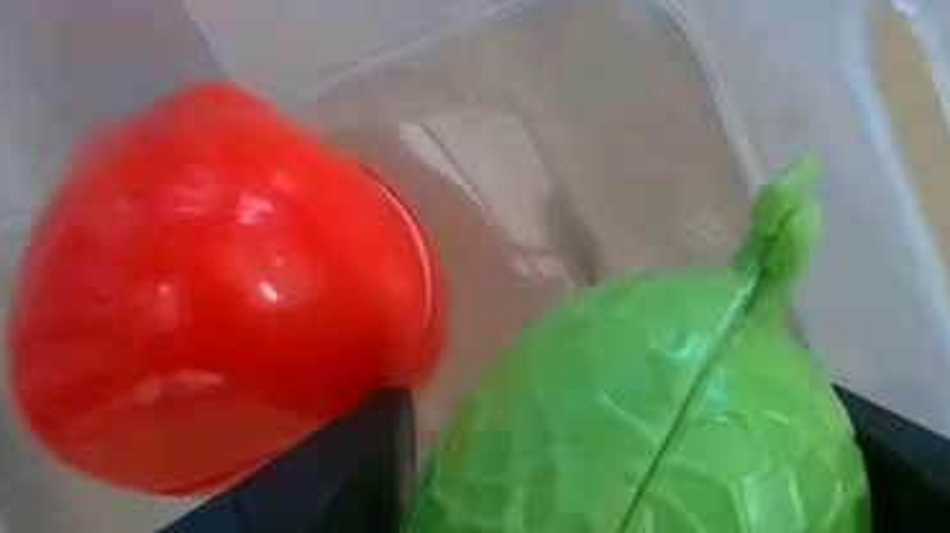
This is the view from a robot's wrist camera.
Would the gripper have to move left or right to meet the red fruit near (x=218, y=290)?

Left.

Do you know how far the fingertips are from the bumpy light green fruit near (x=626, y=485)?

~3.8 cm.

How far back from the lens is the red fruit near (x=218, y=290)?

~10.8 cm.

